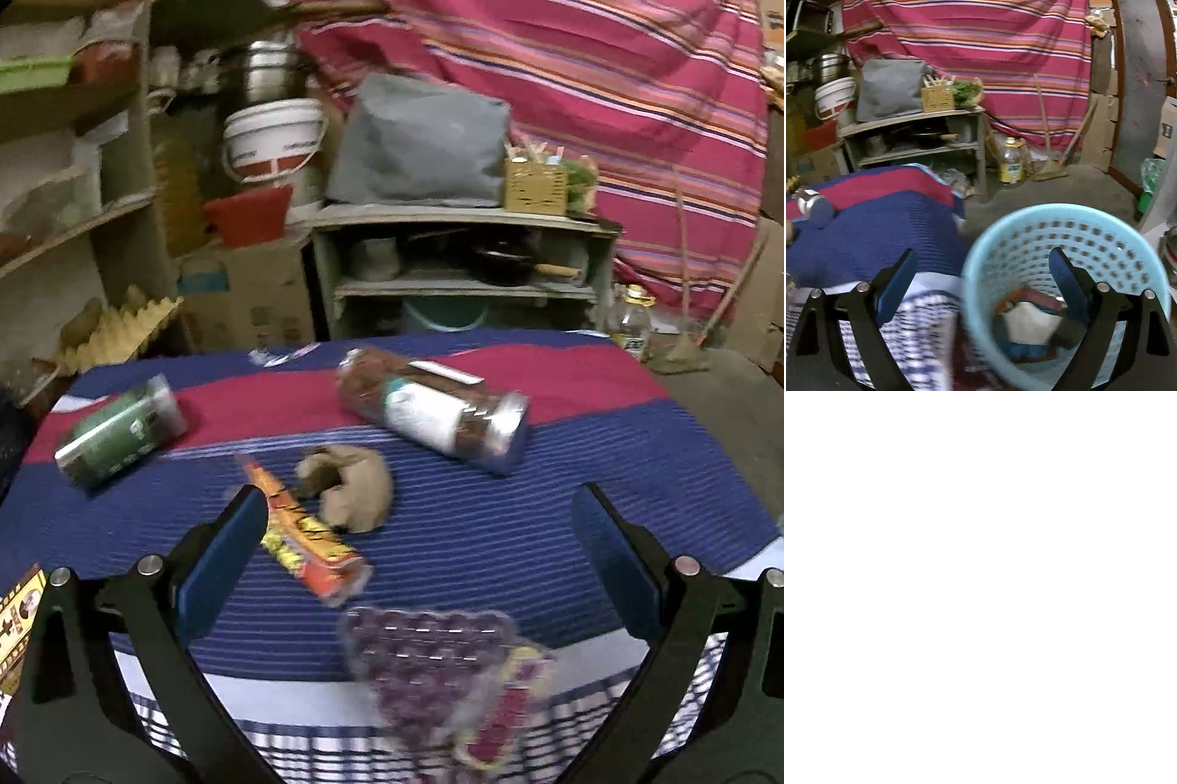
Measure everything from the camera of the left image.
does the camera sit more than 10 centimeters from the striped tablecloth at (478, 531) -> Yes
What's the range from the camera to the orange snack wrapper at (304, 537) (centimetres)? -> Roughly 19.6 centimeters
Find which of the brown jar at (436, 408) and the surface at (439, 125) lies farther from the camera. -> The surface at (439, 125)
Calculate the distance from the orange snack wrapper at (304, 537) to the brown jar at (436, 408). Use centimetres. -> Roughly 11.7 centimeters
